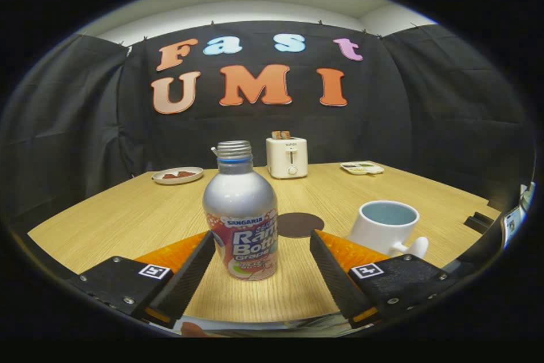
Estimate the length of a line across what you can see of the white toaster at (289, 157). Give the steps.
True span ~ 13.6 cm
Edges: (267, 158), (307, 157)
Apparent span = sqrt((307 - 267)**2 + (158 - 157)**2) = 40 px
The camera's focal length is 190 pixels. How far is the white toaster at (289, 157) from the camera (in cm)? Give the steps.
Distance from the camera = focal length * true span / apparent span = 190 * 13.6 / 40 = 64.6 cm
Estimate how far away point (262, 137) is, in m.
0.86
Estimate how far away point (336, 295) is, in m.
0.07
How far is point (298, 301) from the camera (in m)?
0.13
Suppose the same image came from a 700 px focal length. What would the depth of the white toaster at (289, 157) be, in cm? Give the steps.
Distance from the camera = focal length * true span / apparent span = 700 * 13.6 / 40 = 238.0 cm
